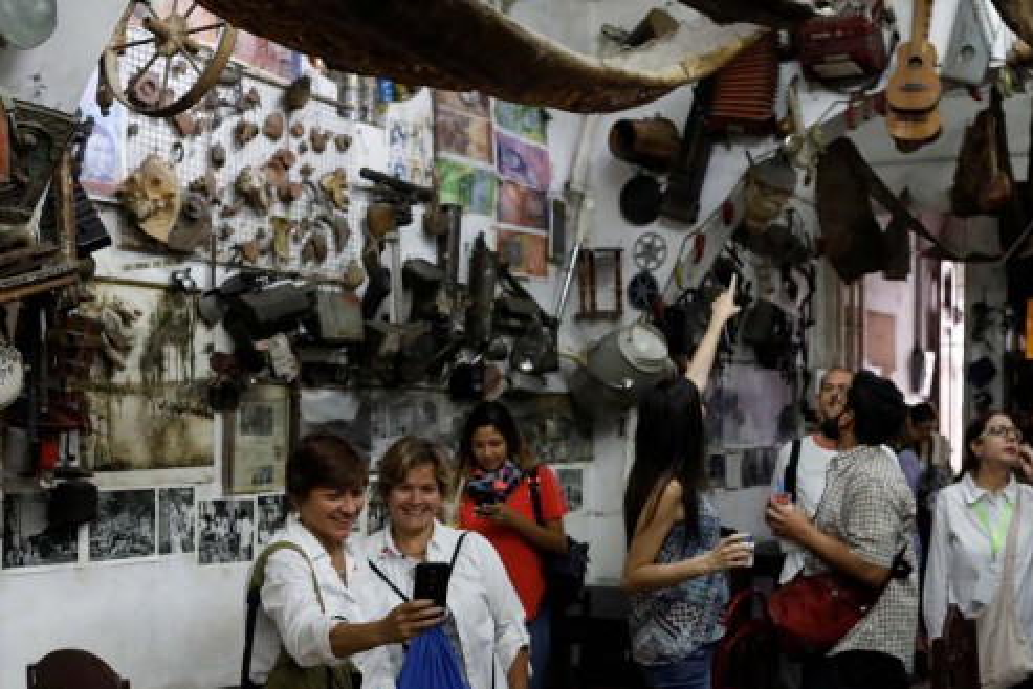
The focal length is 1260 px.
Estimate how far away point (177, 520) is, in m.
4.21
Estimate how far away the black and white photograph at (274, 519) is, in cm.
456.2
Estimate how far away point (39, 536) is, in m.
3.75
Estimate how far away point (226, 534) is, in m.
4.40
